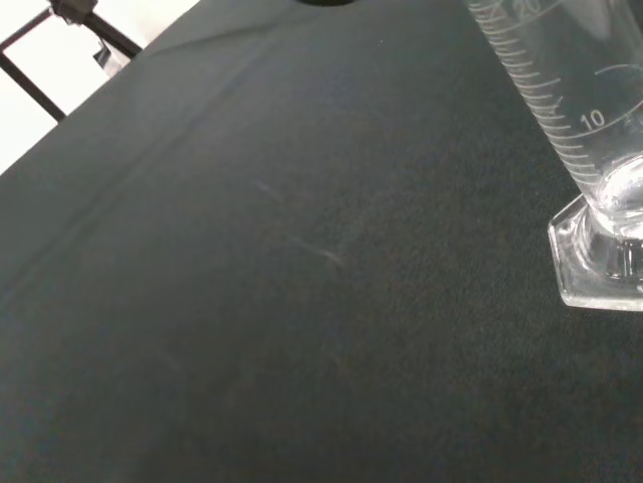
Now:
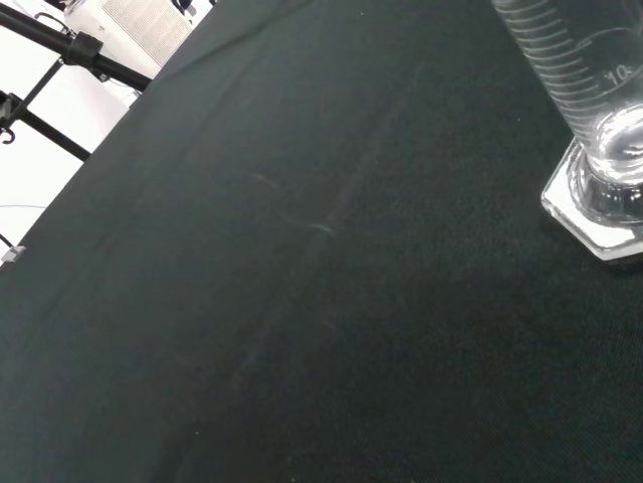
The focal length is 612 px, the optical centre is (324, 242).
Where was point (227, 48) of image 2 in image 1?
[229, 39]
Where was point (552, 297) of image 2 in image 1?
[562, 375]
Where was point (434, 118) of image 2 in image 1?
[452, 170]
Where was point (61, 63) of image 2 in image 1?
[51, 13]
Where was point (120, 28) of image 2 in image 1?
out of view
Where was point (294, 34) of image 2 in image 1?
[305, 45]
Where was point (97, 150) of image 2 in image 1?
[73, 115]
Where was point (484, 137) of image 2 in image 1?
[502, 202]
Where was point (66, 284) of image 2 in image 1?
[35, 253]
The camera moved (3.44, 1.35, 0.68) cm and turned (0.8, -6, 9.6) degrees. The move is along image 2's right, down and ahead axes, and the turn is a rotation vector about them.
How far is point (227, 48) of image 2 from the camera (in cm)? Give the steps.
Same point in image 1: (229, 39)
Lens distortion: small
With the camera's turn undone = (229, 39) rotated by (-0.8, 6, -9.6) degrees = (263, 64)
Parallax in x = 263 − 227 = 36 px
Pixels from centre = 263 − 324 = -61 px
Depth = (focal length × move right − pixels from centre × move ahead) / parallax = (612 × 3.44 − (-61) × 0.68) / 36 = (2105.28 − (-41.48)) / 36 = 2146.76 / 36 = 59.6 cm
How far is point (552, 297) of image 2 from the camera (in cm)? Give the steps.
Same point in image 1: (562, 375)
Lens distortion: small
With the camera's turn undone = (562, 375) rotated by (-0.8, 6, -9.6) degrees = (661, 341)
Parallax in x = 661 − 552 = 109 px
Pixels from centre = 661 − 324 = 337 px
Depth = (focal length × move right − pixels from centre × move ahead) / parallax = (612 × 3.44 − 337 × 0.68) / 109 = (2105.28 − 229.16) / 109 = 1876.12 / 109 = 17.2 cm
